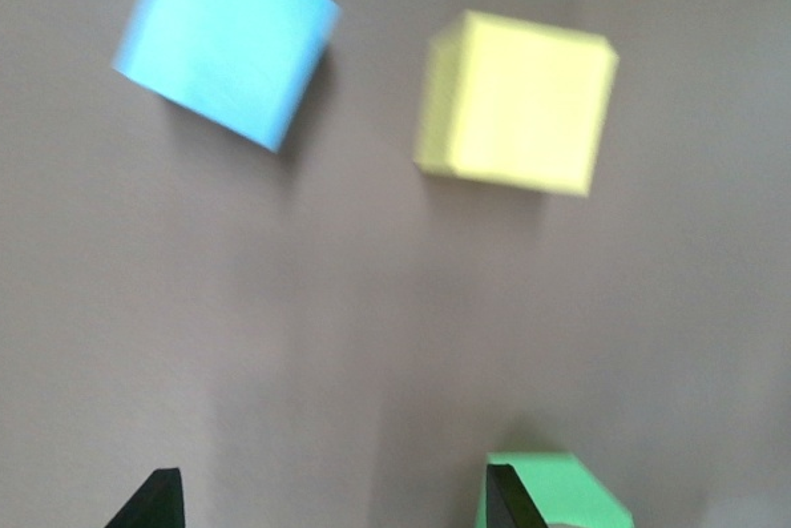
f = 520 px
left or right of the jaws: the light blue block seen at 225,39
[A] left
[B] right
[A] left
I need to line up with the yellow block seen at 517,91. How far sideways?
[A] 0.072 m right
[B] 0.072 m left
[A] 0.072 m right
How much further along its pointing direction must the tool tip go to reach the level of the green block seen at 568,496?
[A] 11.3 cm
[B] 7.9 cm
[A] 11.3 cm
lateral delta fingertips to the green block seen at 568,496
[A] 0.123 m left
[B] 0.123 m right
[B] 0.123 m right
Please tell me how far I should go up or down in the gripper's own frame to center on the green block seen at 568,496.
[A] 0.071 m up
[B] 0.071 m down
[B] 0.071 m down
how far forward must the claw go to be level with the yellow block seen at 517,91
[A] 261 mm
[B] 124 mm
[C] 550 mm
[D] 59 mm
[D] 59 mm
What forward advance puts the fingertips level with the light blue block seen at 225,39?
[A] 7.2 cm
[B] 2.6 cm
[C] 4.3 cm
[C] 4.3 cm
